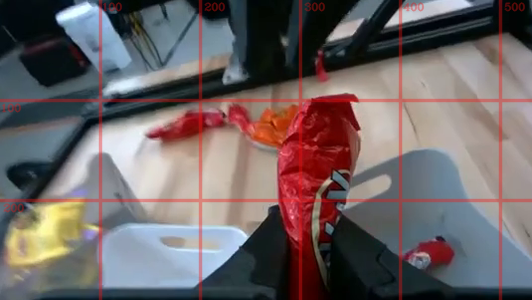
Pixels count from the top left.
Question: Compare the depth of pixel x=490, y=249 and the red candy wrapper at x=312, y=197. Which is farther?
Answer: pixel x=490, y=249

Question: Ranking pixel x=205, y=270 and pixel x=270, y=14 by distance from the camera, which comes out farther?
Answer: pixel x=205, y=270

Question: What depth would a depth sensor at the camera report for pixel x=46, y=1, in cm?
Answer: 339.8 cm

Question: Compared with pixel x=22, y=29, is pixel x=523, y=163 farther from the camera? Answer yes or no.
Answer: no

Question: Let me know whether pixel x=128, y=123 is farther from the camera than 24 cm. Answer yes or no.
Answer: yes

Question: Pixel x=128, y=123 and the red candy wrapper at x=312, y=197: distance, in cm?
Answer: 56.7 cm

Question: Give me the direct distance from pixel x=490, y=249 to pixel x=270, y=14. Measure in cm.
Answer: 21.6 cm

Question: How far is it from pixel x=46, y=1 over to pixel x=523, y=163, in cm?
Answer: 426.8 cm

